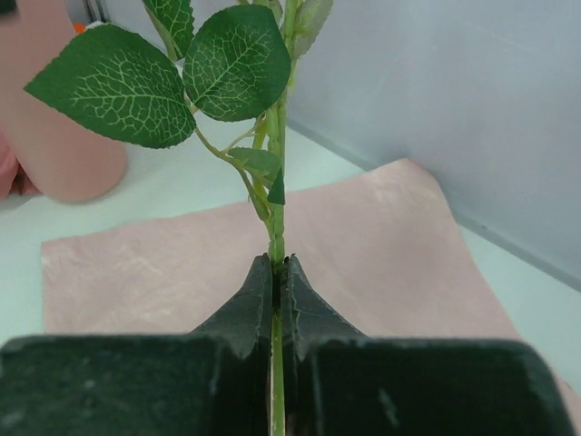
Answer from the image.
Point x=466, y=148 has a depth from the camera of 52.3 cm.
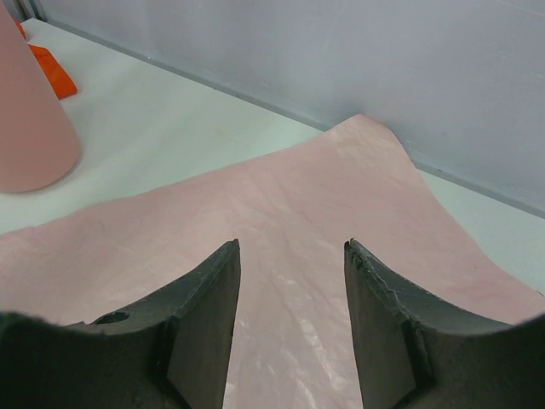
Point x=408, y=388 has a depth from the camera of 6.4 cm.
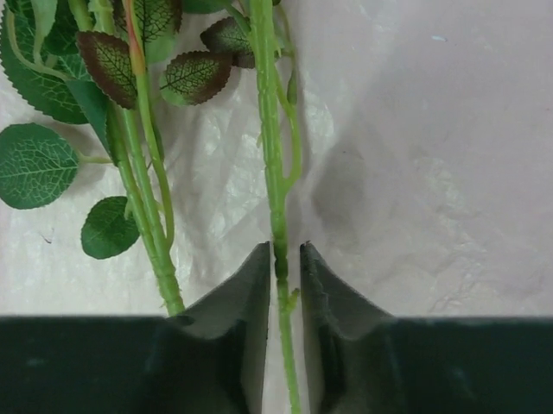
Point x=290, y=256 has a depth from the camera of 16.1 cm.
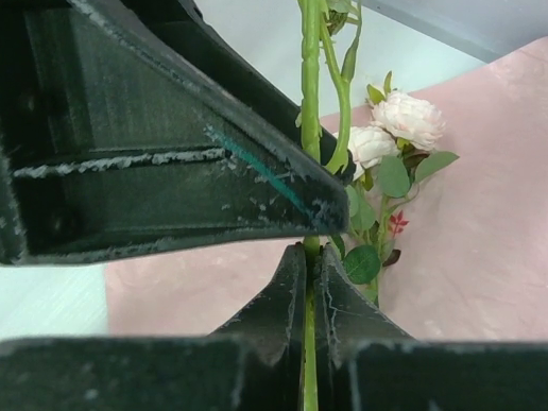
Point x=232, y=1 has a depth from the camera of 59.6 cm.
